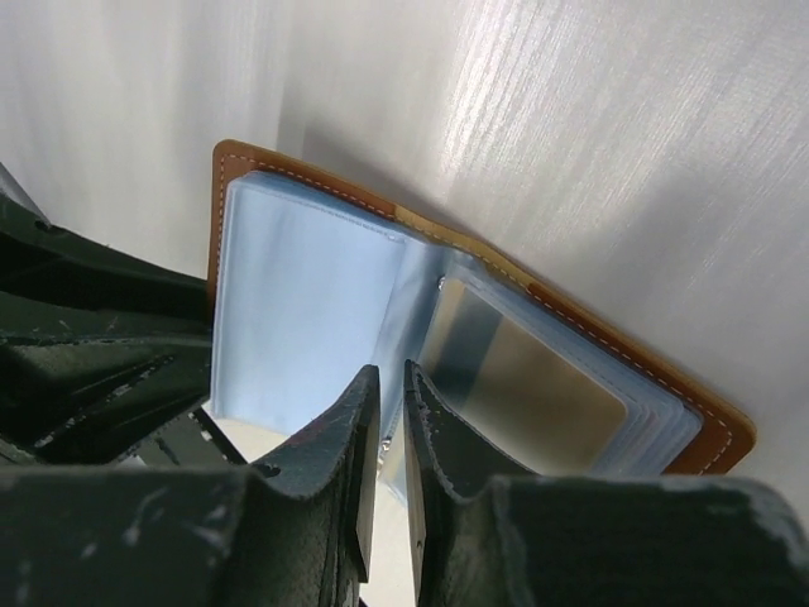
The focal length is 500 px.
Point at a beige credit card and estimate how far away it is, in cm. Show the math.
Location: (526, 398)
Edge pixels: (431, 327), (599, 453)
Span in pixels = sqrt((599 - 431)^2 + (453 - 327)^2) = 210 px
Actual span ≈ 5.3 cm
Depth = focal length * actual span / span in pixels = 500 * 5.3 / 210 = 12.6 cm
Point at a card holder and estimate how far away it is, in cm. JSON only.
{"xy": [338, 291], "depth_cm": 15.0}
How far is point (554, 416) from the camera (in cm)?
12.2
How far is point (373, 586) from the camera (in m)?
0.229
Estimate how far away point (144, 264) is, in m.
0.178
